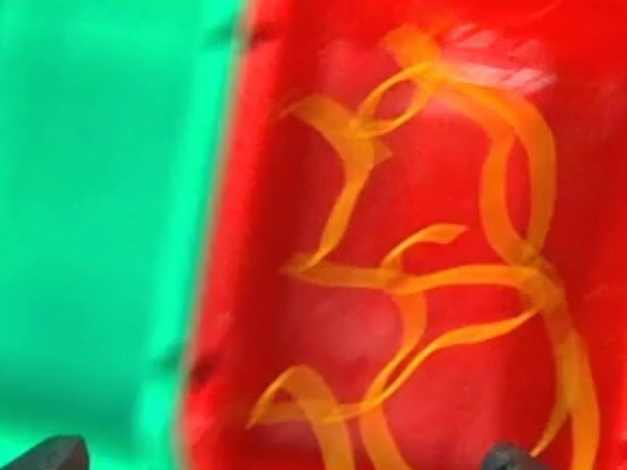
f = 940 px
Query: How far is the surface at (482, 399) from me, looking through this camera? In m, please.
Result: 0.310 metres
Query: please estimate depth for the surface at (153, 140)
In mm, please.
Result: 336 millimetres
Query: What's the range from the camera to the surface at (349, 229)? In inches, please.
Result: 12.7 inches
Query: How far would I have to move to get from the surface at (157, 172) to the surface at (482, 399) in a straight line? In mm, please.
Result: 136 millimetres
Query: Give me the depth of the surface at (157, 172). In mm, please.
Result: 335 millimetres
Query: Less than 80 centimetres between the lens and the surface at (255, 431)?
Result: yep
